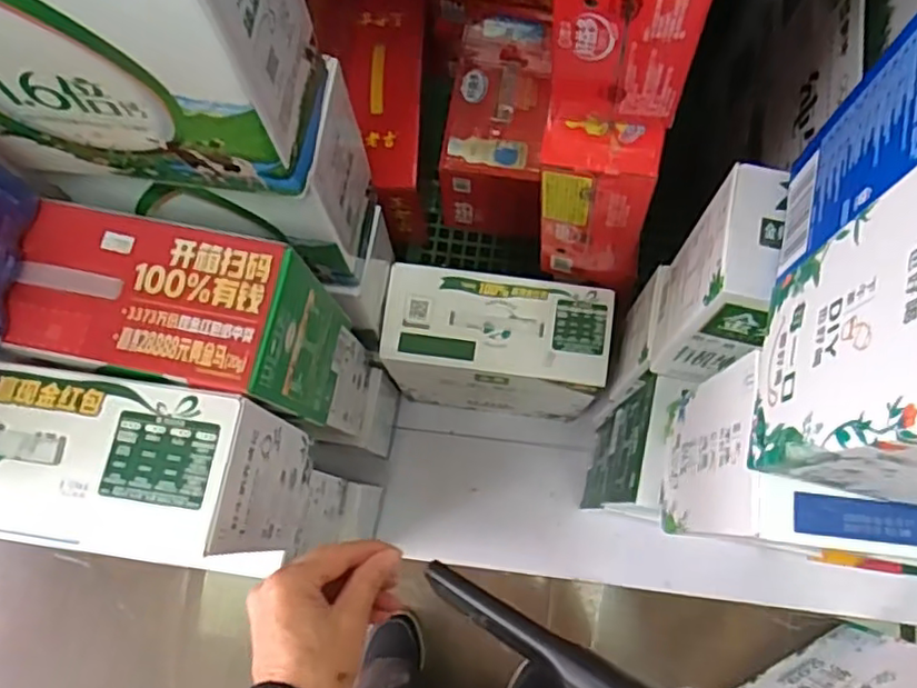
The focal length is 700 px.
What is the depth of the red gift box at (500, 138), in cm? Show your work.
Edge pixels: (503, 12), (485, 233)
True size ≈ 33.4 cm
Size in the image = √((503 - 485)² + (233 - 12)²) = 222 px
Distance = focal length · true size / size in the image = 700 · 33.4 / 222 = 105.3 cm
